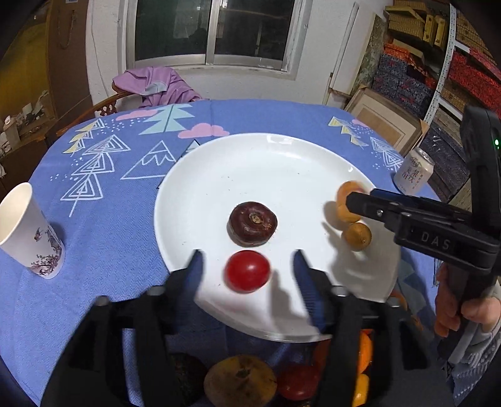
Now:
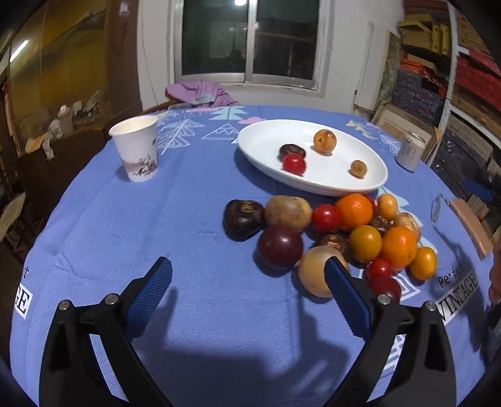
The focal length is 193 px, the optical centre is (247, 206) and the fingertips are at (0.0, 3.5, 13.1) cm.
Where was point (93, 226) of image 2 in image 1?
out of view
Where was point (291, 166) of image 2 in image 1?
[243, 281]
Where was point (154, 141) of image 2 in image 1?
[36, 234]
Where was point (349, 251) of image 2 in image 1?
out of view
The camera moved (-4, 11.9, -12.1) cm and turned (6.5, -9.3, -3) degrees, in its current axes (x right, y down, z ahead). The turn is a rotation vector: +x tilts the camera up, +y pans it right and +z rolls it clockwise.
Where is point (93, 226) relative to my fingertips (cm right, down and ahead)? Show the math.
In image 1: out of view, so can't triangulate
Depth ≈ 17.7 cm
Right of the camera ≈ -18.5 cm
Down from the camera ≈ 2.5 cm
Offset = (right, down, depth) - fingertips = (-18.5, 2.5, 17.7) - (0.0, 3.5, 13.1) = (-18.5, -1.0, 4.6) cm
Is that point where the fingertips would close? no
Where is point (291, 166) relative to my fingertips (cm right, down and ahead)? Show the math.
In image 1: (243, 281)
Lens distortion: small
Corrected for the turn = (243, 281) rotated by (-6.5, 9.3, 3) degrees = (270, 309)
Disparity in y = 309 - 166 = 143 px
Pixels from centre = 309 - 206 = 103 px
Depth = (focal length × move down - pixels from centre × move ahead) / disparity = (193 × 11.9 - 103 × (-12.1)) / 143 = (2296.7 - (-1246.3)) / 143 = 3543 / 143 = 24.8 cm
Right of the camera ≈ 5.8 cm
Down from the camera ≈ -5.3 cm
Offset = (right, down, depth) - fingertips = (5.8, -5.3, 24.8) - (0.0, 3.5, 13.1) = (5.8, -8.8, 11.7) cm
Is that point where the fingertips would close? no
